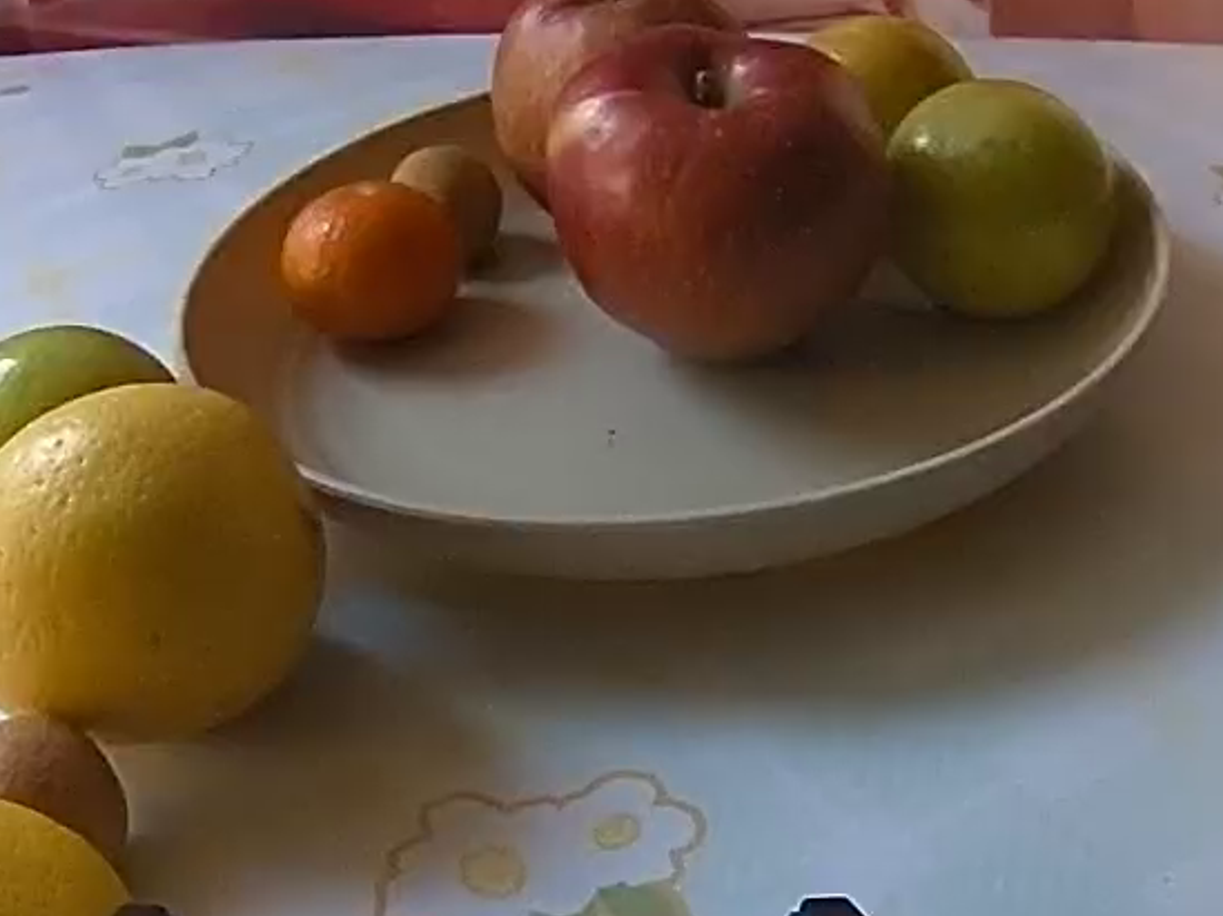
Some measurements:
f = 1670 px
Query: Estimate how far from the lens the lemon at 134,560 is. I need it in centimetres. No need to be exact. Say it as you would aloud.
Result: twenty-three centimetres
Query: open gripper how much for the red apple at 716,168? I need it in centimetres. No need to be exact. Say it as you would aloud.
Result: six centimetres
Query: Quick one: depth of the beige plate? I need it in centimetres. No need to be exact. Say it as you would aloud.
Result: thirty-one centimetres
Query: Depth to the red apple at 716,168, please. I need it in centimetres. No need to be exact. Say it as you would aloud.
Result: twenty-eight centimetres
